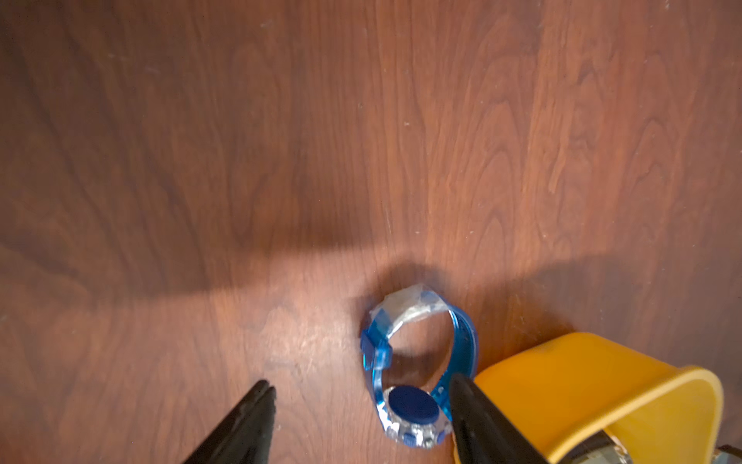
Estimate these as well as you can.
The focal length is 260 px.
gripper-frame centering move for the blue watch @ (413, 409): Right: 0.027m, down: 0.060m.
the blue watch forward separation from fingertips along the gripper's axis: 0.028m.
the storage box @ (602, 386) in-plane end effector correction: Right: 0.128m, down: 0.042m.
